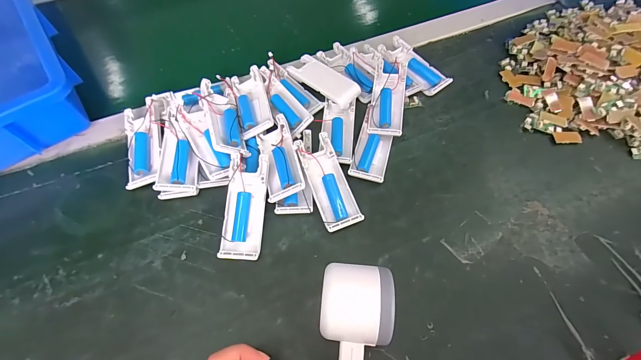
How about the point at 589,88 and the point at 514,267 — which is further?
the point at 589,88

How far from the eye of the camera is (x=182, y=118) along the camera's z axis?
332mm

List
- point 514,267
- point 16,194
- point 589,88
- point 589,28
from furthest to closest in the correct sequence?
1. point 589,28
2. point 589,88
3. point 16,194
4. point 514,267

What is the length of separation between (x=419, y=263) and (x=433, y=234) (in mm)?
35

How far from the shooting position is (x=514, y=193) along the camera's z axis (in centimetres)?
32.6

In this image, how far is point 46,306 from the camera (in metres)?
0.273

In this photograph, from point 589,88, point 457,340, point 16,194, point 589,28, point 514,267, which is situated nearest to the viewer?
point 457,340

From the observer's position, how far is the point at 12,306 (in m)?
0.271

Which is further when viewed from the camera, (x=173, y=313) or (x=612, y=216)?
(x=612, y=216)

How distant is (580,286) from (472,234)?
100mm

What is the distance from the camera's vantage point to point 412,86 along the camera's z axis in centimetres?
39.2

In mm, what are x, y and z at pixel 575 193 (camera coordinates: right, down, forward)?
(276, 15, 327)

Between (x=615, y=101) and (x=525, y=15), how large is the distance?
0.199 meters

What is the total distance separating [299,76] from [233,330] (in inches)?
11.99

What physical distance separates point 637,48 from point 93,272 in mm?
677

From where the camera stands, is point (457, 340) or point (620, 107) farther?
point (620, 107)

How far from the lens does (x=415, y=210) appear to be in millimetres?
320

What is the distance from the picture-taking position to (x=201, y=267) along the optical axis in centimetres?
29.2

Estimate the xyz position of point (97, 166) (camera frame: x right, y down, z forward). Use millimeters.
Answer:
(-255, -15, 345)

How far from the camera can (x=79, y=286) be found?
0.928 ft

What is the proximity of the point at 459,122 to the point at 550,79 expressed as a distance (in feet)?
0.458

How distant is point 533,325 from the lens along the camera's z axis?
26.6 centimetres

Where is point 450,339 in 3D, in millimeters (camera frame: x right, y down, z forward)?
(112, 138, 260)
